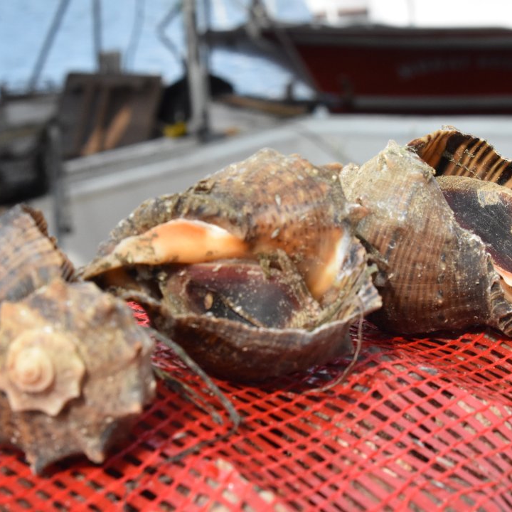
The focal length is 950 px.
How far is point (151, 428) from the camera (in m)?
0.268
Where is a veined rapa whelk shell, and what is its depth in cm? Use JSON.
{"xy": [245, 267], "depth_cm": 28.5}
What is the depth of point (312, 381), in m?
0.298
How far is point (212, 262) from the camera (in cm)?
28.3
